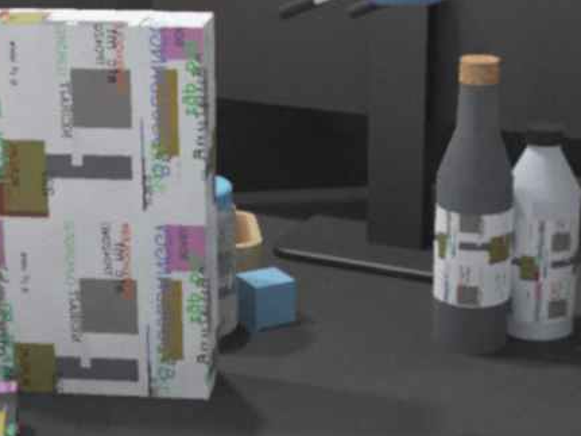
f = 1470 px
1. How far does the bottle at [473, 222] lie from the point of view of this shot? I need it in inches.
About 44.6 inches from the camera.
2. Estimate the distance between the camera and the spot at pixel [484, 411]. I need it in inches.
It's roughly 42.1 inches from the lens.
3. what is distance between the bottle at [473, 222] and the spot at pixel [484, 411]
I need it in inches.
About 6.0 inches, straight-line.
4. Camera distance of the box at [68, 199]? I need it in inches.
Depth: 41.3 inches.
